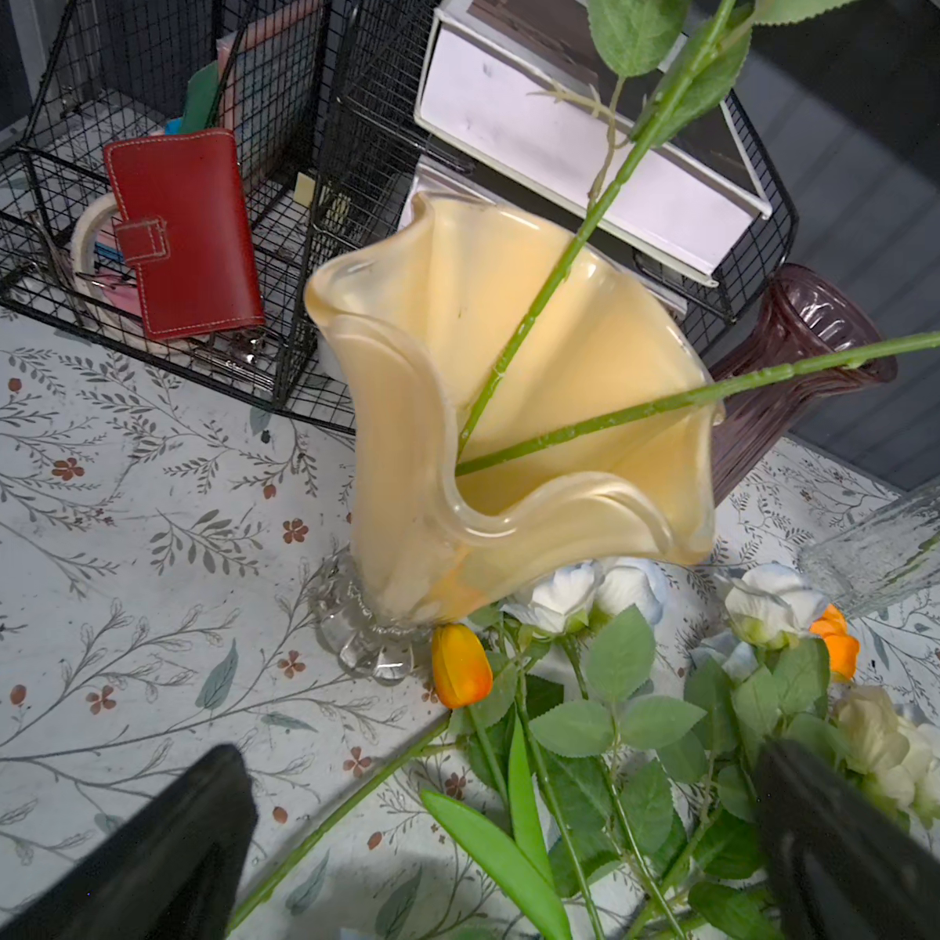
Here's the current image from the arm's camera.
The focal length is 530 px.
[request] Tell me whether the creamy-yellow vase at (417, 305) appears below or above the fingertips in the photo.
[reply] Above
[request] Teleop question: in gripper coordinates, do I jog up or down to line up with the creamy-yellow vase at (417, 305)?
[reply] up
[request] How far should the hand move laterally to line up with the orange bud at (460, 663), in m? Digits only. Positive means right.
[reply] -0.022
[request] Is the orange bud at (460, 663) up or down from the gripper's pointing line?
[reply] down
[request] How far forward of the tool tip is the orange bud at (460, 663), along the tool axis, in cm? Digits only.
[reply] 16.0
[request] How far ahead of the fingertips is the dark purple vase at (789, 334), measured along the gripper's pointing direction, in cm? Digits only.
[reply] 25.9
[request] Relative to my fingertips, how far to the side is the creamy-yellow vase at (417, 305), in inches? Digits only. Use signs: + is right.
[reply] -1.2
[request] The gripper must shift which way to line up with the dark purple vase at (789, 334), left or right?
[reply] right
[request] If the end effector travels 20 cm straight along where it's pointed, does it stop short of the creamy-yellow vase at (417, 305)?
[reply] No
